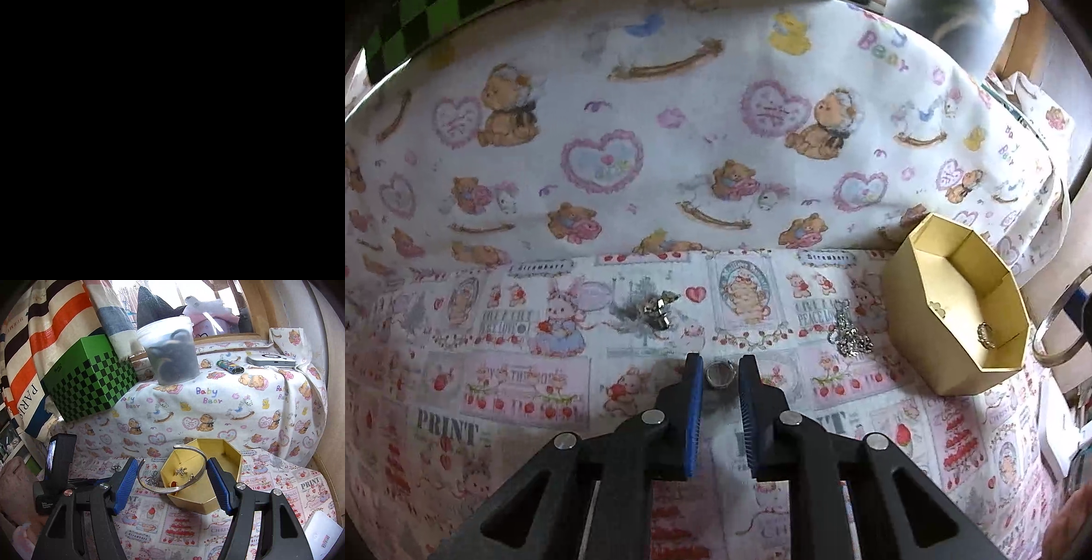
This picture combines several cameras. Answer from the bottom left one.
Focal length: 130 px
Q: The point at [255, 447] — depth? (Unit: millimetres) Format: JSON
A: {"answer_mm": 222}
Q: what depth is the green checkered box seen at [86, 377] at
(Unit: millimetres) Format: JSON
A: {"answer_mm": 167}
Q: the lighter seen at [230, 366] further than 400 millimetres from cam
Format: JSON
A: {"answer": false}
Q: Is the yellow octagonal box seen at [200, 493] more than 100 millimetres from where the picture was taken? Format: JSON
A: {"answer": true}
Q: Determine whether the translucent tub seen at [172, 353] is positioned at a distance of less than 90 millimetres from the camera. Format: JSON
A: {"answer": false}
